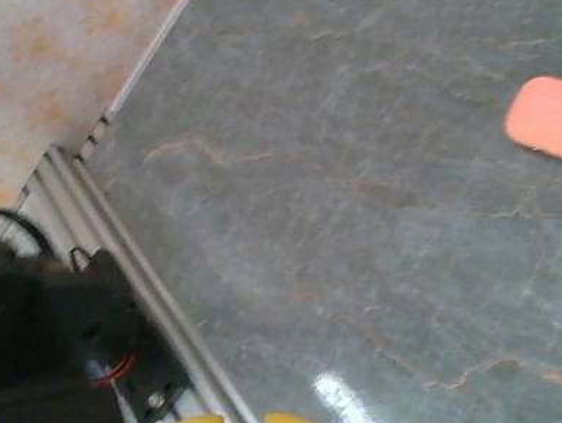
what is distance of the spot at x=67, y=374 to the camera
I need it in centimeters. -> About 15.4 cm
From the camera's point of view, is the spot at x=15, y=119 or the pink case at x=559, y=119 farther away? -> The spot at x=15, y=119
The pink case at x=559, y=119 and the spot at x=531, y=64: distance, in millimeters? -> About 59 mm
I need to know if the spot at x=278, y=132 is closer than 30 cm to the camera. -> No
